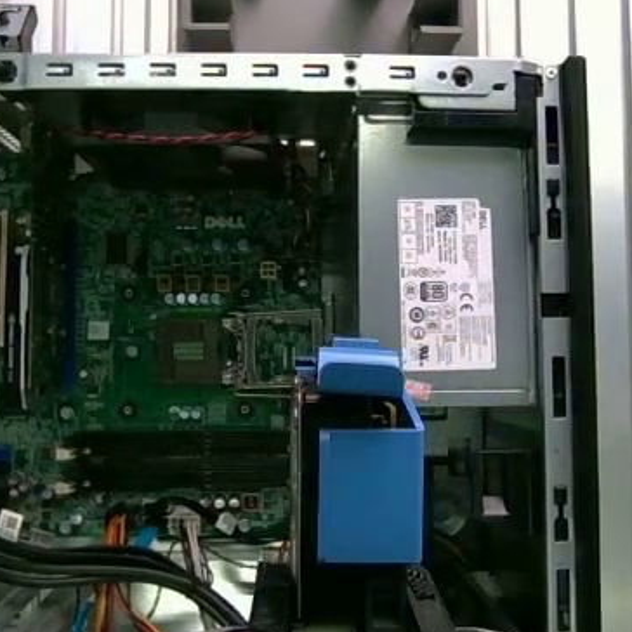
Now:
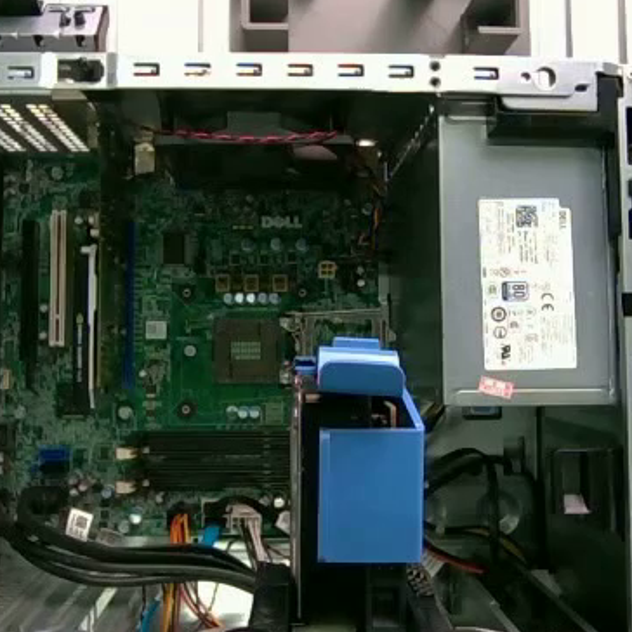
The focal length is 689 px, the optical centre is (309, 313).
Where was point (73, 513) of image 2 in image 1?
[4, 513]
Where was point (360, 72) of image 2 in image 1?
[274, 71]
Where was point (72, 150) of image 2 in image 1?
[13, 150]
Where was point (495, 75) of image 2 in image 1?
[411, 74]
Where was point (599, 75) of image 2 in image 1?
[517, 74]
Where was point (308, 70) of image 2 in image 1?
[222, 70]
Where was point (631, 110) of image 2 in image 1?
[550, 109]
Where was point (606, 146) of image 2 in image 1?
[526, 145]
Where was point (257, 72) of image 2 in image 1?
[171, 72]
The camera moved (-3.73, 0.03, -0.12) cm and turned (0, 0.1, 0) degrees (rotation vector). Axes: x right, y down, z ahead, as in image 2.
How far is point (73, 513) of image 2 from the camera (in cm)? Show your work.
Same point in image 1: (4, 513)
Lens distortion: small
With the camera's turn undone = (4, 513) rotated by (0, -0.1, 0) degrees = (3, 513)
Shift in x = 3 - 73 = -70 px
Pixels from centre = 3 - 309 = -306 px
Depth = (focal length × move right - pixels from centre × move ahead) / shift = (689 × (-3.73) - (-306) × (-0.12)) / (-70) = (-2569.97 - 36.72) / (-70) = -2606.69 / (-70) = 37.2 cm
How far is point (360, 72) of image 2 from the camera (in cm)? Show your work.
Same point in image 1: (274, 71)
Lens distortion: small
With the camera's turn undone = (274, 71) rotated by (0, -0.1, 0) degrees = (273, 71)
Shift in x = 273 - 360 = -87 px
Pixels from centre = 273 - 309 = -36 px
Depth = (focal length × move right - pixels from centre × move ahead) / shift = (689 × (-3.73) - (-36) × (-0.12)) / (-87) = (-2569.97 - 4.32) / (-87) = -2574.29 / (-87) = 29.6 cm
